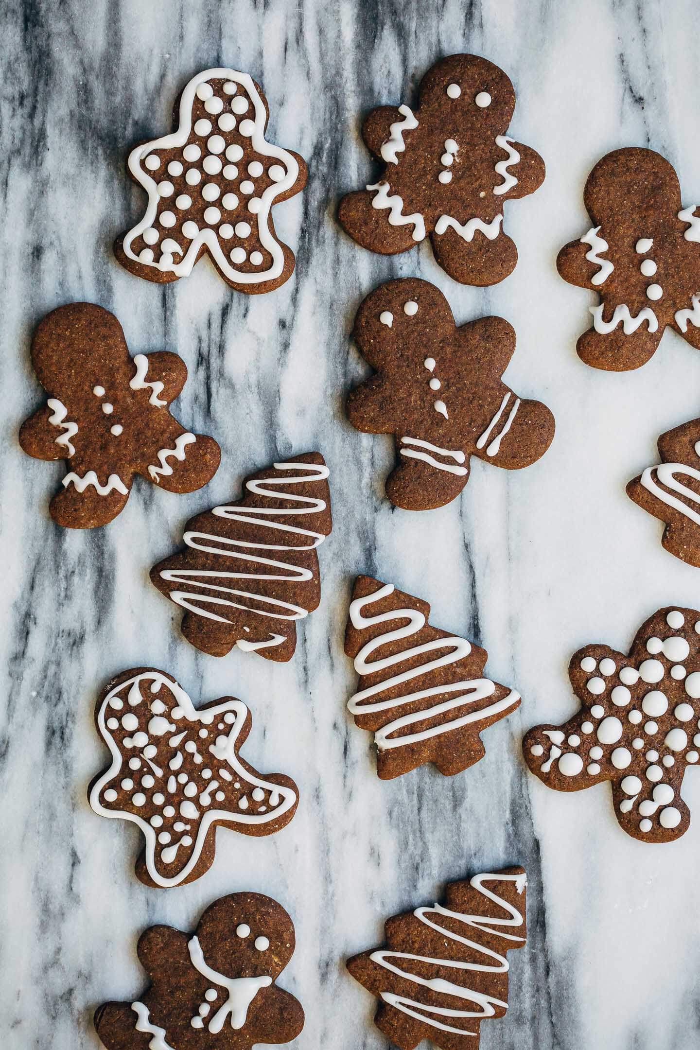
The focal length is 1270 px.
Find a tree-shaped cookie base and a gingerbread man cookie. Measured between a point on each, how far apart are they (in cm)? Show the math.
Tree-shaped cookie base: at (419, 684), depth ≈ 47.8 cm
Gingerbread man cookie: at (440, 394), depth ≈ 47.5 cm
Offset across the image ≈ 10.9 cm
Depth offset = 47.8 - 47.5 = 0.3 cm
Distance = √(offset across the image² + depth offset²) = √(10.9² + 0.3²) = 10.9 cm
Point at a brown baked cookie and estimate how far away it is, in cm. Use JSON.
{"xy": [447, 172], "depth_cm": 47.1}
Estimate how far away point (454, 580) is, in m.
0.49
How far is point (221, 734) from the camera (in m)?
0.47
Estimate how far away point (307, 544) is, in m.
0.47
